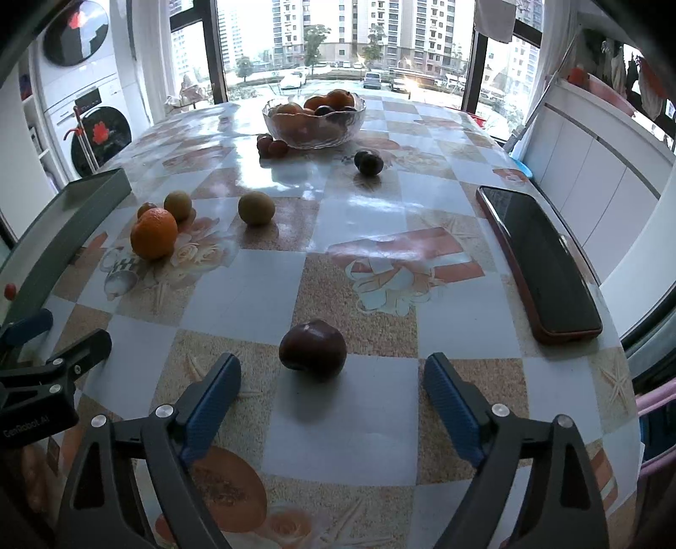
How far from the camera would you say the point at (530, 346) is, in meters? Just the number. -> 0.121
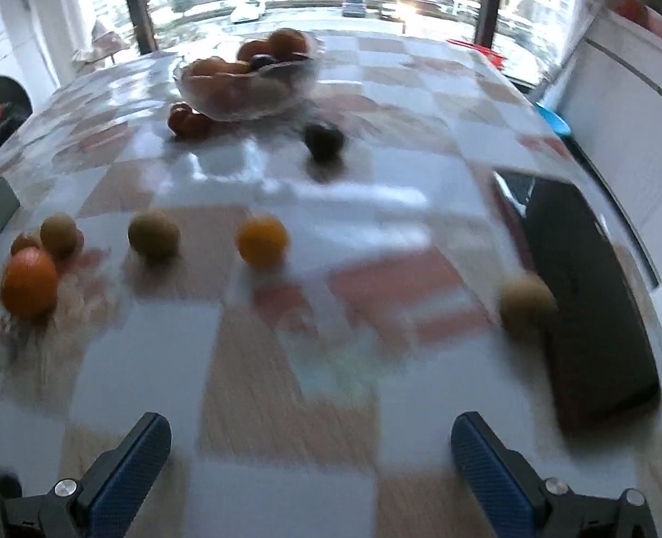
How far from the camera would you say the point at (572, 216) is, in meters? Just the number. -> 0.167
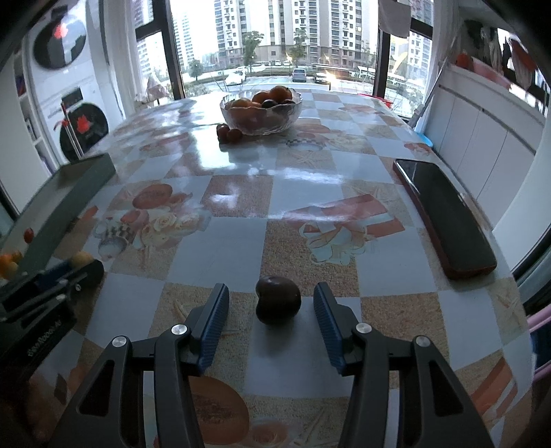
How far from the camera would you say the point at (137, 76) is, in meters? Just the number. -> 1.108
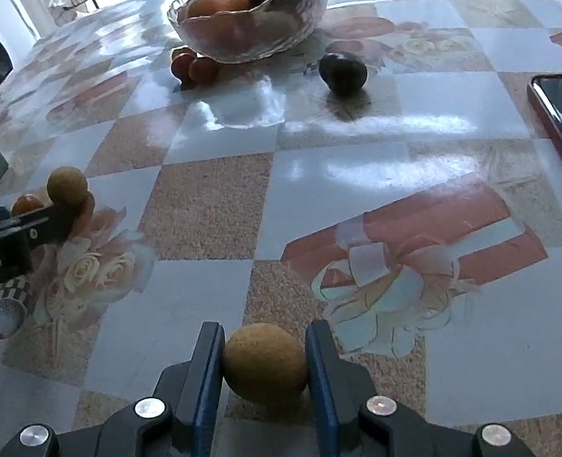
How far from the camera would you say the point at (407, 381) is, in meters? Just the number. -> 0.114
